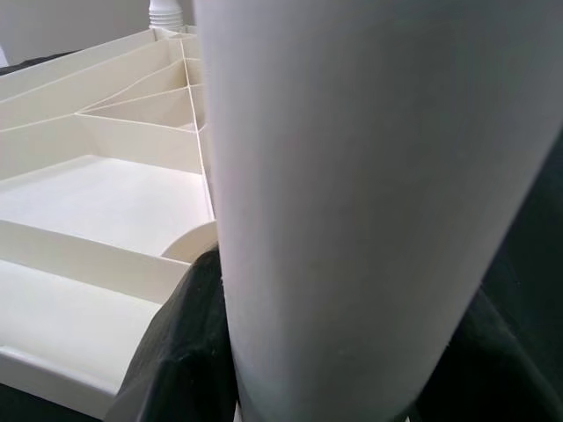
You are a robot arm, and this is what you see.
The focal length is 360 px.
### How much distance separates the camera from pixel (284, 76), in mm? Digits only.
45

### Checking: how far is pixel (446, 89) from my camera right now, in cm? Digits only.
4.1

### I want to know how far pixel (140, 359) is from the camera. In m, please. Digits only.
0.059

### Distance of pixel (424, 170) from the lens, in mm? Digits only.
46

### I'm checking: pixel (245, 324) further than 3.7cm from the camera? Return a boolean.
true

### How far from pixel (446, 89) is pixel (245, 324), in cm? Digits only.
4.4

